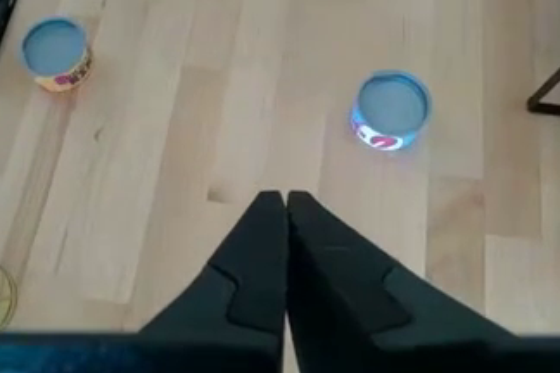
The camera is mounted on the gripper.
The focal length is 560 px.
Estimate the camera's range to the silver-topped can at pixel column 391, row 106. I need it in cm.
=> around 48.8 centimeters
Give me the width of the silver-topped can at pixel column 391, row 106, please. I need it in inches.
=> around 2.4 inches
